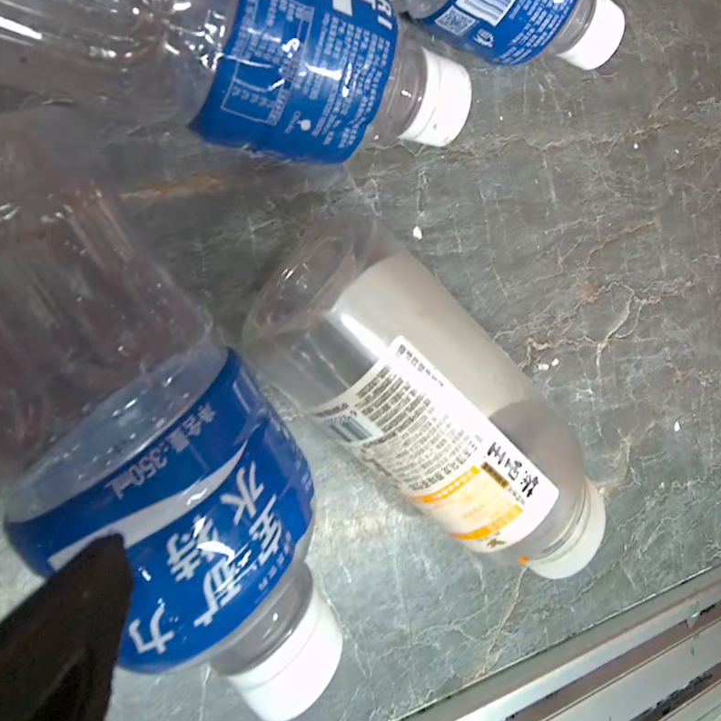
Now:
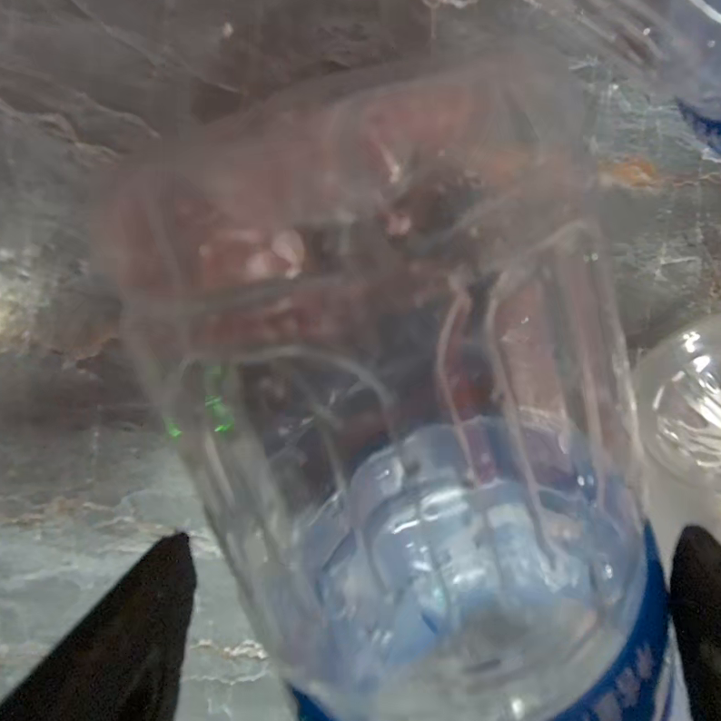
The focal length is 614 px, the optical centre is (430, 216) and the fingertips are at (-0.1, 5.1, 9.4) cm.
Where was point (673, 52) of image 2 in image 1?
[121, 94]
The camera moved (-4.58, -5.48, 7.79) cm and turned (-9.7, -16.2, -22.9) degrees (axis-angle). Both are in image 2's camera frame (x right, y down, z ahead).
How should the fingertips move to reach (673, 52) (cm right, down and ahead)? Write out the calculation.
Same point in image 1: (121, 94)
Lens distortion: small
Corrected for the turn = (121, 94) rotated by (9.7, 16.2, 22.9) degrees = (388, -79)
Parallax in x = 388 − 673 = -285 px
Pixels from centre = 388 − 430 = -42 px
Depth = (focal length × move right − pixels from centre × move ahead) / parallax = (614 × (-4.58) − (-42) × 7.79) / (-285) = (-2812.12 − (-327.18)) / (-285) = -2484.94 / (-285) = 8.7 cm
Right of the camera = (x − centre x) × depth / focal length = (673 − 430) × 8.7 / 614 = 3.4 cm
Down from the camera = (y − centre y) × depth / focal length = (52 − 216) × 8.7 / 614 = -2.3 cm
From the fingertips = (right, down, depth) − fingertips = (3.4, -2.3, 8.7) − (-0.1, 5.1, 9.4) = (3.5, -7.4, -0.7) cm
Is that point where the fingertips would close? no
